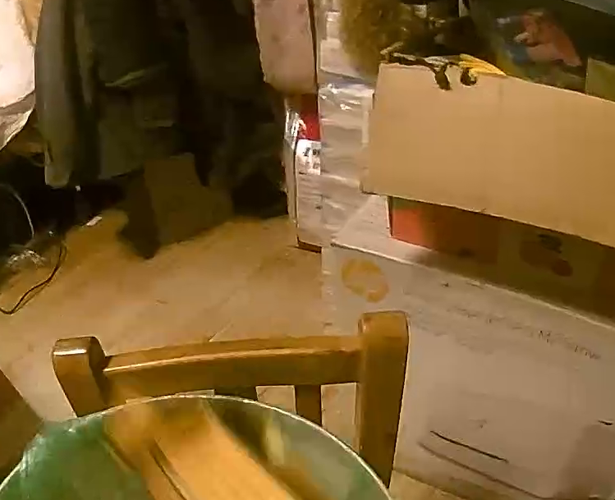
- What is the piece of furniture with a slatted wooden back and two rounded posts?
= It is a chair.
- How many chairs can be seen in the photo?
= There is one chair.
- Guess how far the wooden chair at pixel x=234, y=359 is from the lens. Measure in centimetres. Leave out the unit.
= 33.7
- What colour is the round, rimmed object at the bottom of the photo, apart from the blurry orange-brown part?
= It is green.
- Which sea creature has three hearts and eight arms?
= The octopus has three hearts and eight arms.
